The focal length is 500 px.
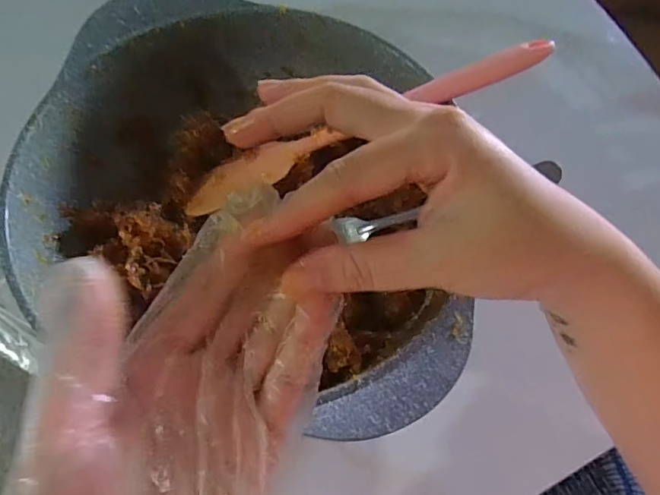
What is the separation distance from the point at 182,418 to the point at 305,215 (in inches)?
3.37

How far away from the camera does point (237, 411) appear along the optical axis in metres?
0.184

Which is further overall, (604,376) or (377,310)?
(377,310)

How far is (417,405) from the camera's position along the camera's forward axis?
0.787 ft

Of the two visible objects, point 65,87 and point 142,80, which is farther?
point 142,80

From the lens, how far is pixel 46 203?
0.323m

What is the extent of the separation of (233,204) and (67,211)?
0.195m

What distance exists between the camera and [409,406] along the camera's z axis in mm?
240

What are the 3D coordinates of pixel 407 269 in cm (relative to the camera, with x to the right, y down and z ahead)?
(2.8, 0.8, 18.3)

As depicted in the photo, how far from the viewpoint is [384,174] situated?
0.183m

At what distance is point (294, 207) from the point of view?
7.37 inches

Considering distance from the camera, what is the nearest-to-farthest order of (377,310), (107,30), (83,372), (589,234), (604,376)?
1. (83,372)
2. (589,234)
3. (604,376)
4. (377,310)
5. (107,30)

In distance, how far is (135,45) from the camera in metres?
0.361

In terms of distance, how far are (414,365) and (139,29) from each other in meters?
0.290

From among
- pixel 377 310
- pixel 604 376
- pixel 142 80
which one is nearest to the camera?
pixel 604 376

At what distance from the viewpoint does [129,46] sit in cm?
36.0

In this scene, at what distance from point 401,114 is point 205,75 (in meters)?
0.251

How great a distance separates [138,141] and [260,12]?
0.450 feet

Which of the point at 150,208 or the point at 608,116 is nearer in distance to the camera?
the point at 150,208

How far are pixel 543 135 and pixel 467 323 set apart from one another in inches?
10.48

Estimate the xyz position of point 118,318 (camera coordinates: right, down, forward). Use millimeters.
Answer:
(-76, 26, 180)

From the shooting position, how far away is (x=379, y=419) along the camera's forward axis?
0.779ft

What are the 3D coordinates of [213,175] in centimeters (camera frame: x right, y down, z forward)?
(-8.1, -5.0, 34.7)
